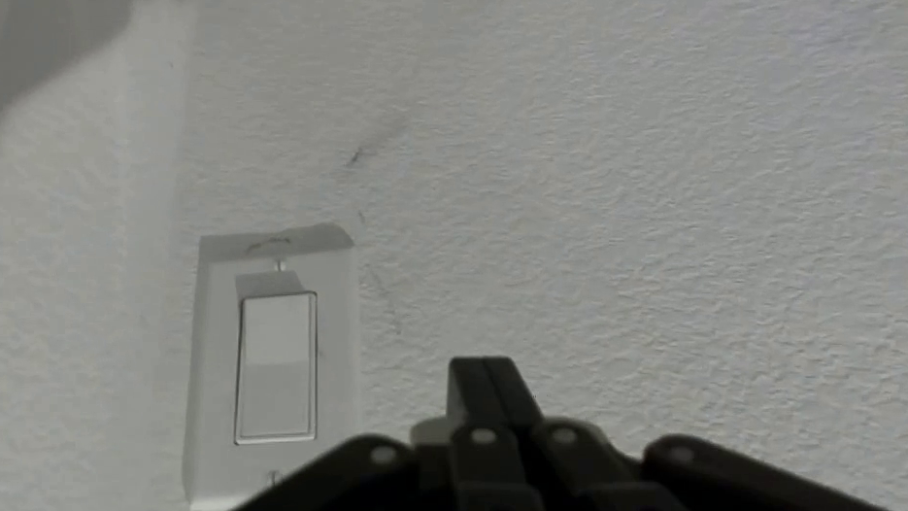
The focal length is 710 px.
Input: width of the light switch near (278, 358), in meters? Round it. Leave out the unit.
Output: 0.03
